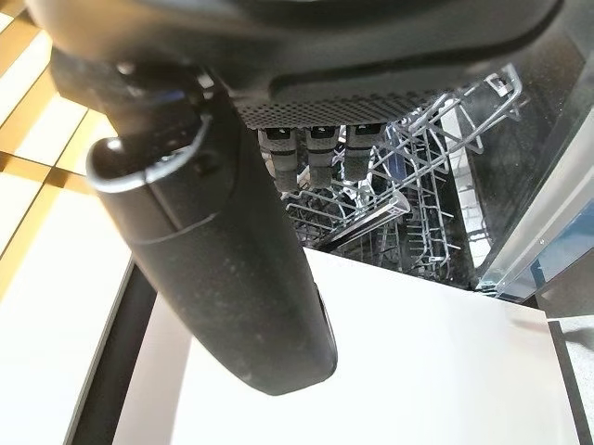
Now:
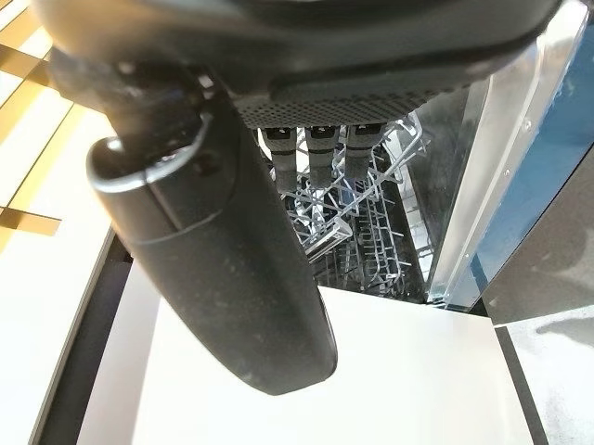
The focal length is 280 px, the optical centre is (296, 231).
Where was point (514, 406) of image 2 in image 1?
[560, 405]
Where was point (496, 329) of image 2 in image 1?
[549, 323]
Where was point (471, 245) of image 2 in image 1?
[555, 229]
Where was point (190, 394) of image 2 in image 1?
hidden
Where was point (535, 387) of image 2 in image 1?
[584, 387]
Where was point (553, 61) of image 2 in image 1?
out of view
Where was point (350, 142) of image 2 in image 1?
on the gripper
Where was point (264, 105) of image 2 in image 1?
on the gripper
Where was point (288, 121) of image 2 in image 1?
on the gripper
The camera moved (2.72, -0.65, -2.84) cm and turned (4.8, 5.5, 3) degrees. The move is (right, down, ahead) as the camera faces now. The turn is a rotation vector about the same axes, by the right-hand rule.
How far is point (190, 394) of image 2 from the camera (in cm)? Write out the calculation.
Same point in image 1: hidden, so can't triangulate
Depth ≈ 28.6 cm
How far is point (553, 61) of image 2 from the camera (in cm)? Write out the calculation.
Same point in image 1: out of view, so can't triangulate
Depth ≈ 16.9 cm
